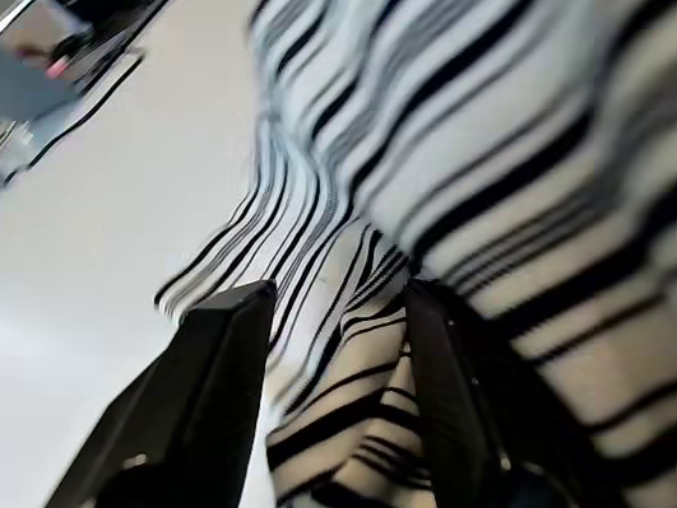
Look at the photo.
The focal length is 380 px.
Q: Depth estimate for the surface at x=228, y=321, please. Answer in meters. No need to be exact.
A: 0.07 meters.
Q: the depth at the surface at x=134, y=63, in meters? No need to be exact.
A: 0.44 meters.
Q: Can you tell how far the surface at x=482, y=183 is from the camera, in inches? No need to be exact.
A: 3 inches.
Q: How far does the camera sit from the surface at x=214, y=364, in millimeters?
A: 64 millimeters.
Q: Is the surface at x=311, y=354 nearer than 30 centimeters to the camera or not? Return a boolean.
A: True
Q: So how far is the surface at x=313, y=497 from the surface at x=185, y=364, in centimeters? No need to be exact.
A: 4 centimeters.
